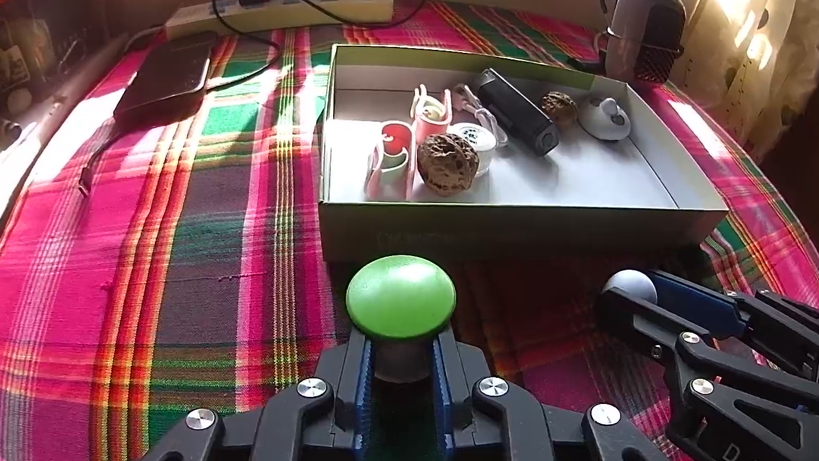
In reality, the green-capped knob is 33 millimeters wide.
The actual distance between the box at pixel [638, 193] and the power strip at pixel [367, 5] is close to 320 millimeters.
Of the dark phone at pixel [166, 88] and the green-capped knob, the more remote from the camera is the dark phone.
